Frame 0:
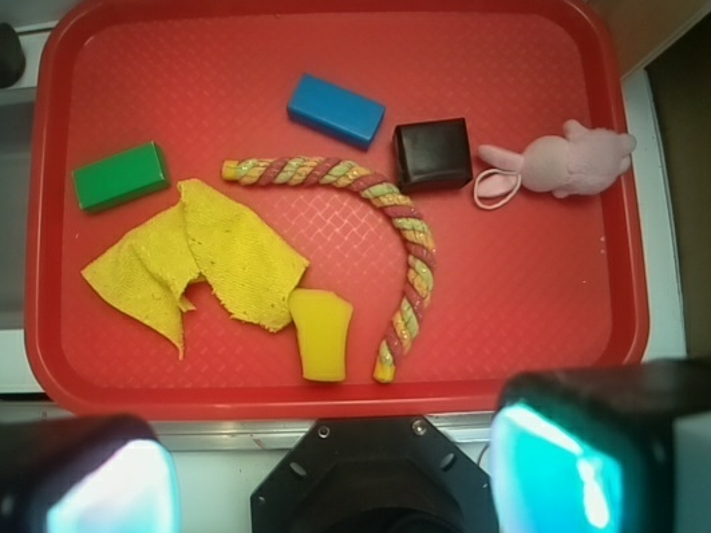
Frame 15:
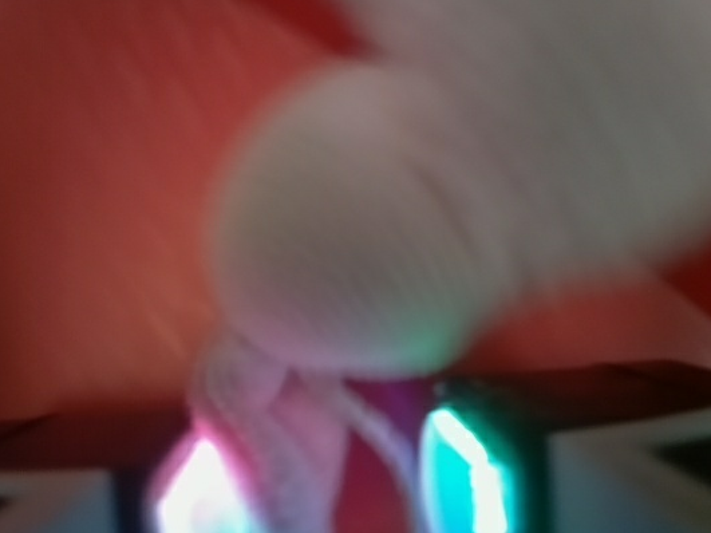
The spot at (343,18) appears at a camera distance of 78mm.
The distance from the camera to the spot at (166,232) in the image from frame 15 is 71mm.
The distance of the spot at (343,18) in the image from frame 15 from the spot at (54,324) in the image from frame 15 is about 71mm.
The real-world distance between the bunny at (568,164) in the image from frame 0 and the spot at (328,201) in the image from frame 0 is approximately 159mm.
